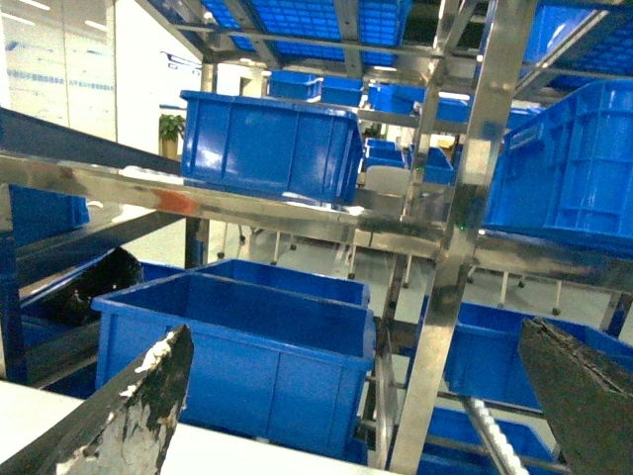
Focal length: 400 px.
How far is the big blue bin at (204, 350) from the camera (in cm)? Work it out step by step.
Actual span ≈ 44.3 cm
Edge pixels: (100, 327), (362, 385)
Span in the image = √((362 − 100)² + (385 − 327)²) = 268 px
Depth = focal length × actual span / span in the image = 400 × 44.3 / 268 = 66.1 cm
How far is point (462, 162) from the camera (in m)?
0.435
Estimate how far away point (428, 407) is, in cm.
52.3
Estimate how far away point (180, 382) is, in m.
0.090
